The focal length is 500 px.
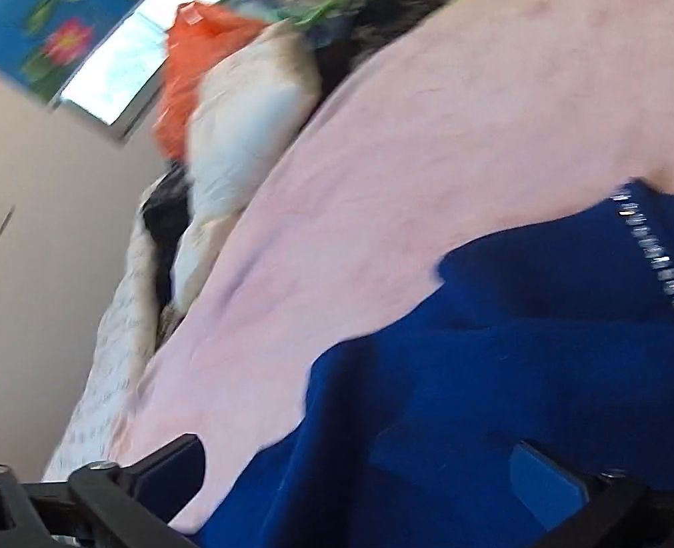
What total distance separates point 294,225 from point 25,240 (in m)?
1.87

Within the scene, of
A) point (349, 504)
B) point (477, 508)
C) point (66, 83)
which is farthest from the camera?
point (66, 83)

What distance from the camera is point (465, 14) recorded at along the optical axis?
0.51 m

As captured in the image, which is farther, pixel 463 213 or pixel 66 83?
pixel 66 83

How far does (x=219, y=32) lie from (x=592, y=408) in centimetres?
109.8

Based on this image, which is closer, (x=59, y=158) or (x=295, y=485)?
(x=295, y=485)

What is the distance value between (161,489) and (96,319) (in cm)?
216.5

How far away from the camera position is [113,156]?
2.03 m

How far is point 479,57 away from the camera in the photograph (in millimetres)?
411

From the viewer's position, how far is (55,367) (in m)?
1.91

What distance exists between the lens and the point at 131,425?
0.69 metres

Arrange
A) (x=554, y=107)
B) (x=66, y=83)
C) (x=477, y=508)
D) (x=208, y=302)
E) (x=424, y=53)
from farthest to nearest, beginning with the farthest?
(x=66, y=83), (x=208, y=302), (x=424, y=53), (x=554, y=107), (x=477, y=508)

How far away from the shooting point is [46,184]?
1.89 m

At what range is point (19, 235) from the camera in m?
1.84

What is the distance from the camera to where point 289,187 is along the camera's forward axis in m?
0.61

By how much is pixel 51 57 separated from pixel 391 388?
2.35 m

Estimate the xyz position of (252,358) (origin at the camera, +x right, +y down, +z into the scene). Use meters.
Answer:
(-0.075, 0.073, 0.428)

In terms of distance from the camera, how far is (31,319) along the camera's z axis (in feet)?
6.12

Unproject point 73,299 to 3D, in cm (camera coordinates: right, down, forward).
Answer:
(-115.4, 8.7, 195.5)

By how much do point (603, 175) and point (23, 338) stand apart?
2.24m

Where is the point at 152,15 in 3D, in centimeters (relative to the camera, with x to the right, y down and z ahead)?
(-90.6, -128.0, 208.2)

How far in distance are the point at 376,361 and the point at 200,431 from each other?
0.24 meters

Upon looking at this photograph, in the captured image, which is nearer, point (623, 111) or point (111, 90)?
point (623, 111)
